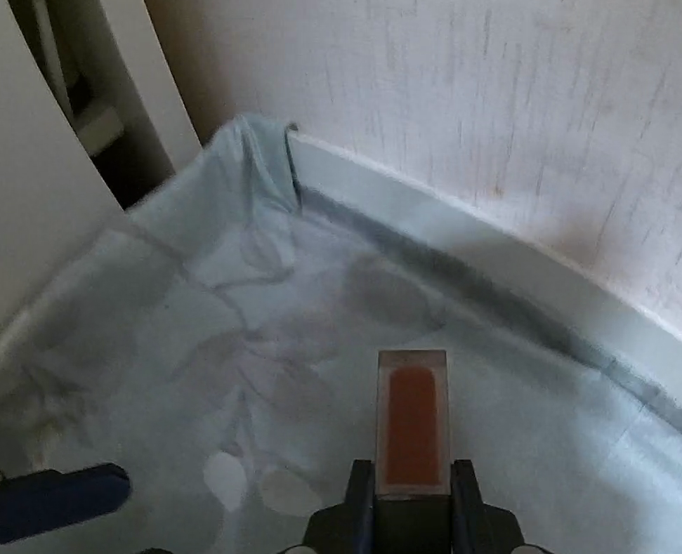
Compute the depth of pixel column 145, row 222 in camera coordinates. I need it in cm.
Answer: 17.9 cm.
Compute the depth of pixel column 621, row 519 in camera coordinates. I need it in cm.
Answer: 9.8 cm.
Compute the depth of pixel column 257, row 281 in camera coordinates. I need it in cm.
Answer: 18.4 cm.
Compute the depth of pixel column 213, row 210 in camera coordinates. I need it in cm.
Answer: 19.5 cm.
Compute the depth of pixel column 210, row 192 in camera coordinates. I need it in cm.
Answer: 19.1 cm.
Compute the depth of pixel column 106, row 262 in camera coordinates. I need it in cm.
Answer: 17.6 cm.
